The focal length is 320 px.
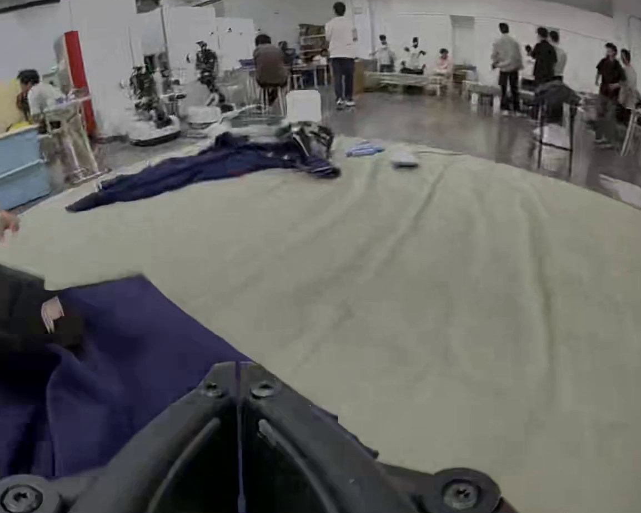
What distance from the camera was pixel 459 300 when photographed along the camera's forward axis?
1.187 feet

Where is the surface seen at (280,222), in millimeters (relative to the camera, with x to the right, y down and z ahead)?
(-65, -56, 514)

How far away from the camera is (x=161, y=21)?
3.37 metres

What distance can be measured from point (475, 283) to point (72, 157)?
329.7 centimetres

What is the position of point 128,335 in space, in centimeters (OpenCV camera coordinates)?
(-19.2, 8.6, 27.6)

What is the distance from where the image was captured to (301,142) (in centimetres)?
71.5

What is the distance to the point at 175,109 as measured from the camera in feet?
10.17

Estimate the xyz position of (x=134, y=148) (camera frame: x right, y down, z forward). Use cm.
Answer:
(-205.5, -122.6, 297.0)

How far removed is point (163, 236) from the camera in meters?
0.48

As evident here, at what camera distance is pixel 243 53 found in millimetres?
4488

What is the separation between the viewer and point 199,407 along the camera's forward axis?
7.8 centimetres

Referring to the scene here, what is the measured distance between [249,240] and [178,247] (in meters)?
0.11

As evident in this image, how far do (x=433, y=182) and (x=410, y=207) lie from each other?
0.525 ft

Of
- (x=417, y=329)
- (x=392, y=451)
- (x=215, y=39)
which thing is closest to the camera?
(x=392, y=451)

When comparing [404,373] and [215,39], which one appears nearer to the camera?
[404,373]

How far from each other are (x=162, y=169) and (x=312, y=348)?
0.62 m

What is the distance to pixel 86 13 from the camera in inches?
91.36

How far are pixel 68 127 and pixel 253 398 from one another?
3.47 meters

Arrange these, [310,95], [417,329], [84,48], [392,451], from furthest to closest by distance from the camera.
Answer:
[84,48] → [310,95] → [417,329] → [392,451]

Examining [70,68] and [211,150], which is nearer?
[211,150]

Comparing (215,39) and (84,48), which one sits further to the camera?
(215,39)

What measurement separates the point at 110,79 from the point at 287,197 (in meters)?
4.00

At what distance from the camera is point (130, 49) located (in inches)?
115.10
